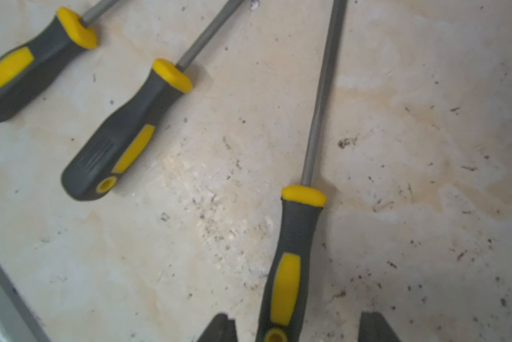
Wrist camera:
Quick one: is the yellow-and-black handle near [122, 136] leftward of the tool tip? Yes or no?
yes
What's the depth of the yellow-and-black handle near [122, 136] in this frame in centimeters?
11.8
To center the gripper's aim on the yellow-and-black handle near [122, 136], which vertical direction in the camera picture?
up
